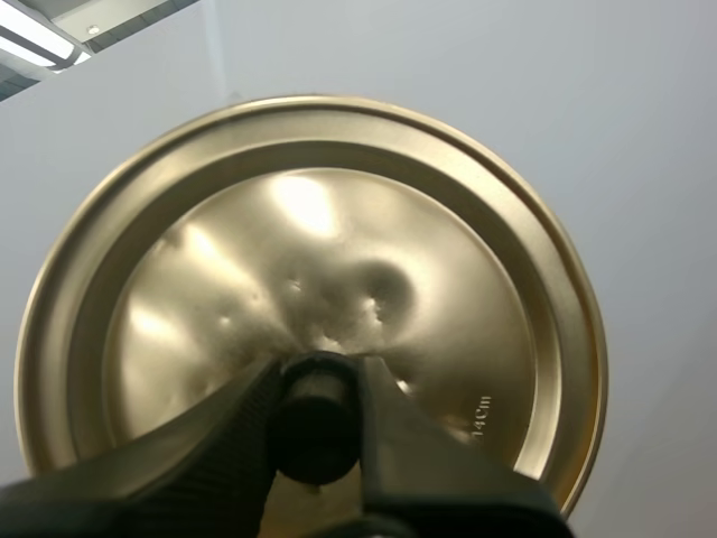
Which is closer to the camera if you compare point (649,385) and point (319,35)? Use a full sentence.
From the camera's viewpoint, the closer of point (649,385) and point (319,35) is point (319,35).
Between point (625,133) and point (134,38), how far is it? Tell me briefly.
Going straight from point (134,38) to point (625,133) covers 42.7cm.
Checking: how far is point (651,196) from my camera right now? Use a full sentence.
The distance between the camera and point (651,196) comes out to 38.7cm.
Range to point (662,18)? Tell me briefly.
Point (662,18) is at a depth of 36.5cm.
is point (701,276) closer than 20cm to the camera
(yes/no)
No.
How far would I have to move to get from point (649,385) to point (319,35) in a straight line? Tell me briefly.
The estimated distance from point (319,35) to point (649,385) is 45.1cm.
How far apart, point to point, are point (701,276) and point (662,18)? Tell me briefly.
Point (662,18) lies at a distance from point (701,276) of about 23.3cm.
